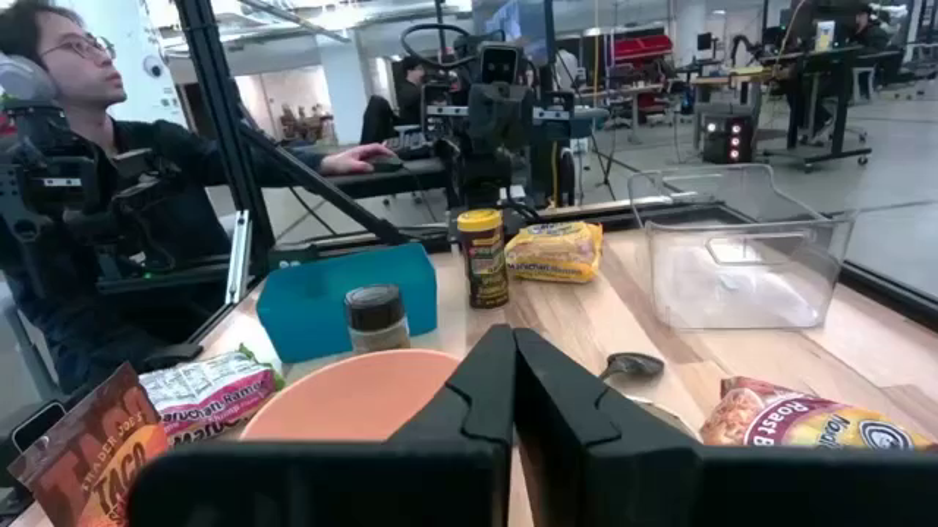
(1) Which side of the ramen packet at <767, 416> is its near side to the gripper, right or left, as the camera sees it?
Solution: Left.
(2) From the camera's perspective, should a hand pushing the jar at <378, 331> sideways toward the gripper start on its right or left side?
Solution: Left.
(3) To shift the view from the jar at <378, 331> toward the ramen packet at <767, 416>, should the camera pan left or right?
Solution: Right.
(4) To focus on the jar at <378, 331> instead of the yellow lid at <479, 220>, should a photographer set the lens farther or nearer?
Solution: Nearer.
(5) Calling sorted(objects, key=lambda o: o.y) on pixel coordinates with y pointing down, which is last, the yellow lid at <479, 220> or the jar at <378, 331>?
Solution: The jar.
